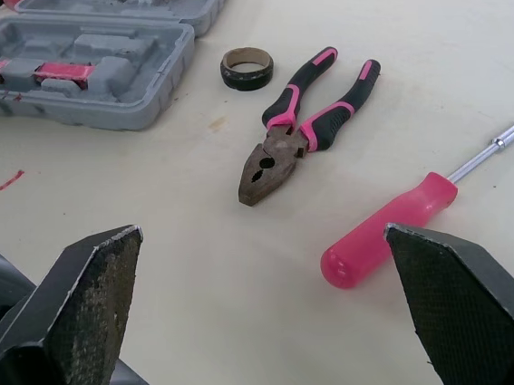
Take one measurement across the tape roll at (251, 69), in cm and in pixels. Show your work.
Real span ≈ 4.1 cm
Opposite edges: (220, 69), (273, 69)
Apparent span = 273 - 220 = 53 px
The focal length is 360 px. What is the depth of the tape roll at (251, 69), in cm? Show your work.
Depth = focal length * real span / apparent span = 360 * 4.1 / 53 = 27.8 cm
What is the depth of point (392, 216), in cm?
17.4
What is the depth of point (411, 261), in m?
0.088
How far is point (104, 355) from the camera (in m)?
0.071
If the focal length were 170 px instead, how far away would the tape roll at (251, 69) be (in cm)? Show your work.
Depth = focal length * real span / apparent span = 170 * 4.1 / 53 = 13.2 cm
